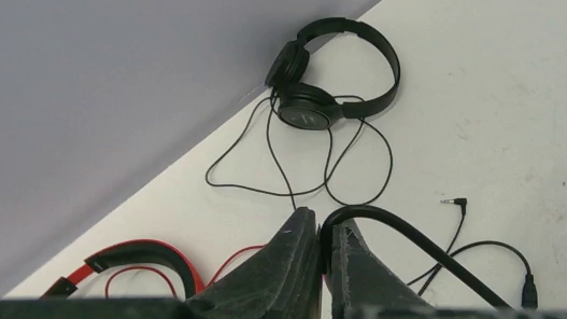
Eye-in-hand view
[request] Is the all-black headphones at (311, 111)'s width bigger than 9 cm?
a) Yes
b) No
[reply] a) Yes
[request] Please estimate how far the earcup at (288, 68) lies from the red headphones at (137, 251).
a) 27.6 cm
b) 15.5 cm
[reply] a) 27.6 cm
